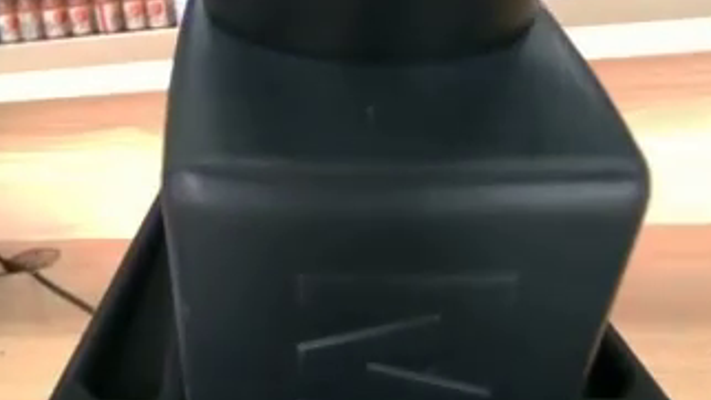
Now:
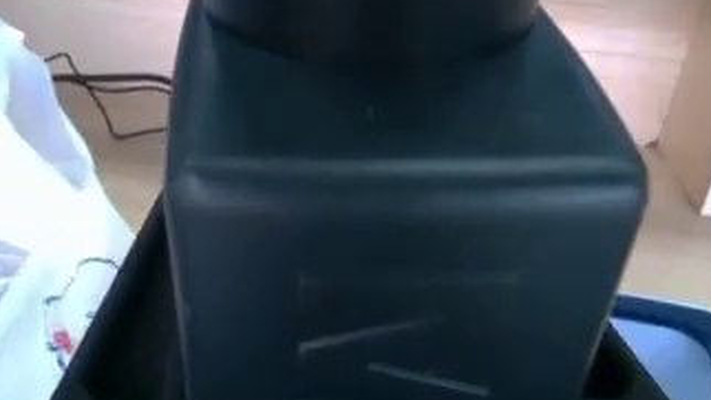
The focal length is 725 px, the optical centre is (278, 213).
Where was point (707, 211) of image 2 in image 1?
hidden
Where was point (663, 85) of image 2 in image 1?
hidden
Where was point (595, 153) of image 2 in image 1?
on the gripper
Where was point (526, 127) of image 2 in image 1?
on the gripper
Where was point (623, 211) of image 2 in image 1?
on the gripper
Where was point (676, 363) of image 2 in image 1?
out of view
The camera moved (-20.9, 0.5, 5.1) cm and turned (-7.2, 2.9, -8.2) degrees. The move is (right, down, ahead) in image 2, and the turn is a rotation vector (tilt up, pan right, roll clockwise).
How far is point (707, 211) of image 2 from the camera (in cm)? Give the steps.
Match in image 1: hidden, so can't triangulate
Depth ≈ 46.0 cm
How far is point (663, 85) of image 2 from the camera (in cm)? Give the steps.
Match in image 1: hidden, so can't triangulate
Depth ≈ 52.4 cm
